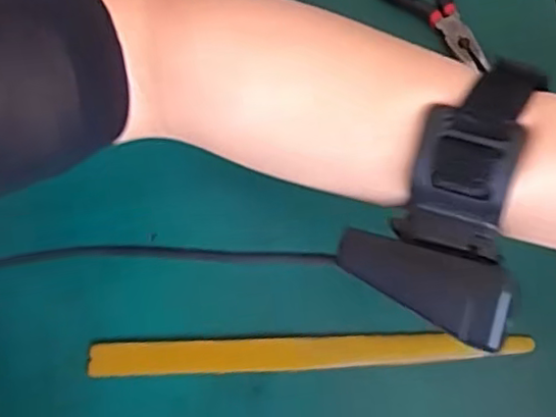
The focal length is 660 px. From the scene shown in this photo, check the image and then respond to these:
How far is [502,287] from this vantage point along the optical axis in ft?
0.766

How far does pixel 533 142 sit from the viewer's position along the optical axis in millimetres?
221

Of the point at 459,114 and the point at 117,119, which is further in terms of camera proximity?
the point at 117,119

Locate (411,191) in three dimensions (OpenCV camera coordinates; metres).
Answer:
(0.051, -0.007, 0.250)

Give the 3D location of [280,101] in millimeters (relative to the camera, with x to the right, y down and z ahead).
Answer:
(1, -41, 252)

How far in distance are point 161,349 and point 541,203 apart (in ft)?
0.707

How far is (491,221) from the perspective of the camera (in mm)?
242

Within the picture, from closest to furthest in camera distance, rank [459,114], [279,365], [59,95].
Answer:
[459,114], [59,95], [279,365]

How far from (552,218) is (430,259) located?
0.046 metres

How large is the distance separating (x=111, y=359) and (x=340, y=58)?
205mm

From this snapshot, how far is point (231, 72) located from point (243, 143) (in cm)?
3.5

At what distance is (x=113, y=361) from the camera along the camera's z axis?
1.169 ft

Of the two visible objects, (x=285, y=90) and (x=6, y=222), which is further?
(x=6, y=222)

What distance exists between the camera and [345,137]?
250 millimetres

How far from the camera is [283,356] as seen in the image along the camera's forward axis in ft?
1.150

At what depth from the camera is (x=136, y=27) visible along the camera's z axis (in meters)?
0.257

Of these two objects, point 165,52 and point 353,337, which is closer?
point 165,52

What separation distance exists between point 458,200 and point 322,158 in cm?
5.6

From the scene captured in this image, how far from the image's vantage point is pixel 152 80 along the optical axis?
0.869ft

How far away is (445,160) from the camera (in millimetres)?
230

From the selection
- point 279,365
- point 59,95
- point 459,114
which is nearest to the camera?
point 459,114

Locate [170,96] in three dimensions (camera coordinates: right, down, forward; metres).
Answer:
(-0.042, -0.045, 0.269)

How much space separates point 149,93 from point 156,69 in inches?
0.51
